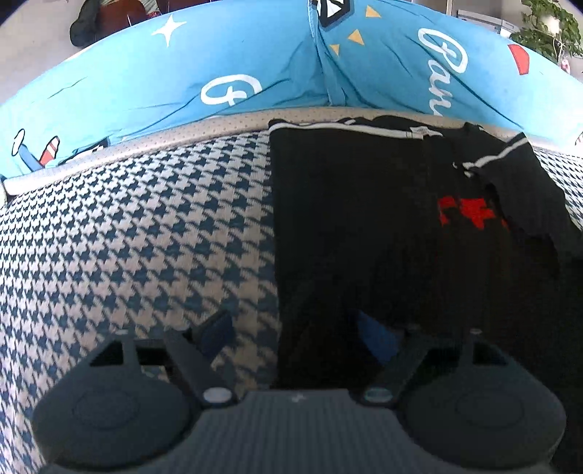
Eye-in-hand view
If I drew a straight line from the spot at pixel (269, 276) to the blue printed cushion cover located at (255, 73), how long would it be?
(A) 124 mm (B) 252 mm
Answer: (B)
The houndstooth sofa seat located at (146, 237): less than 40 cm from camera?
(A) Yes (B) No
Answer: (A)
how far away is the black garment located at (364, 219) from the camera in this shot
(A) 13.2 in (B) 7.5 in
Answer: (B)
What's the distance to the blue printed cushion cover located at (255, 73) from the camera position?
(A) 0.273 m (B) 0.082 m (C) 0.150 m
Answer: (A)
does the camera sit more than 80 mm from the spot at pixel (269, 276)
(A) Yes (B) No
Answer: (A)
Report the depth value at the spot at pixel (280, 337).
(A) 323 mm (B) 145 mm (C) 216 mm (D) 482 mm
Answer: (B)
